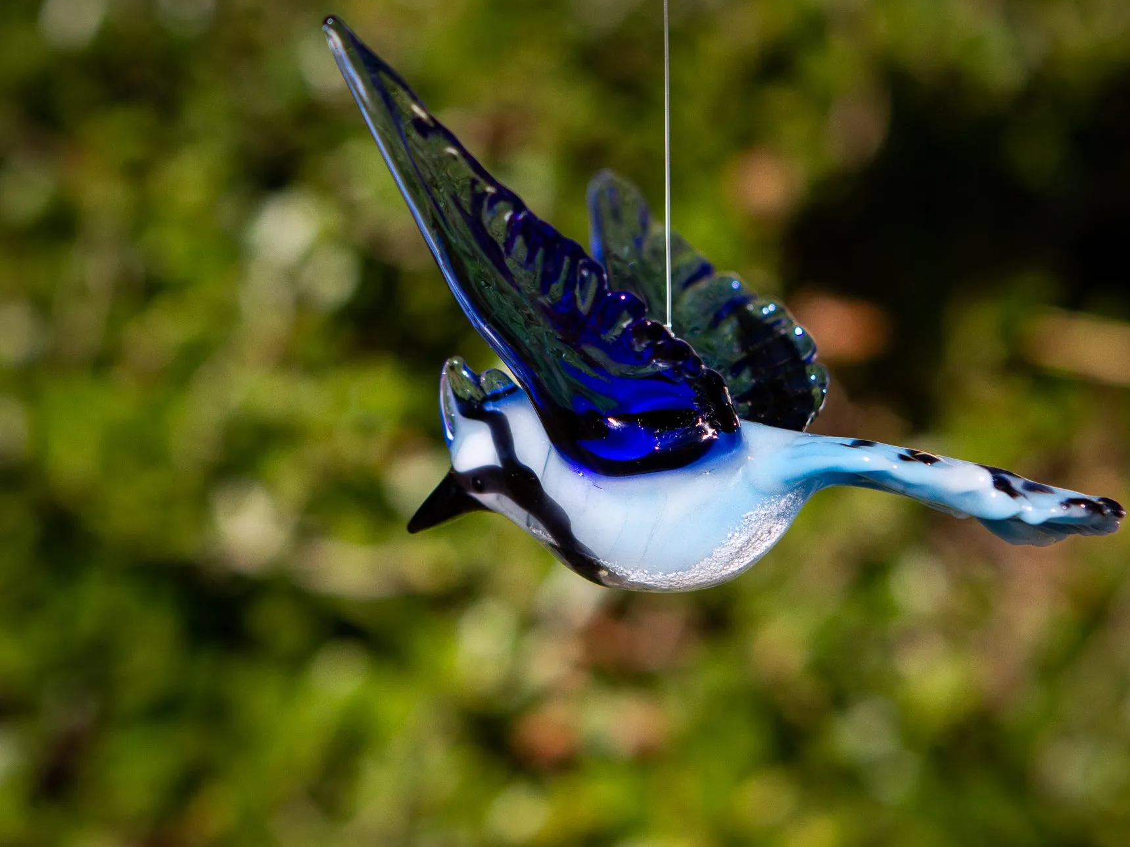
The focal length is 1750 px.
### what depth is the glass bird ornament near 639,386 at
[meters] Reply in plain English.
The camera is separated from the glass bird ornament near 639,386 by 0.266 meters.

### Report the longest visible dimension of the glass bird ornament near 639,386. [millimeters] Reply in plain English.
Judging from the image, the glass bird ornament near 639,386 is about 140 millimeters long.

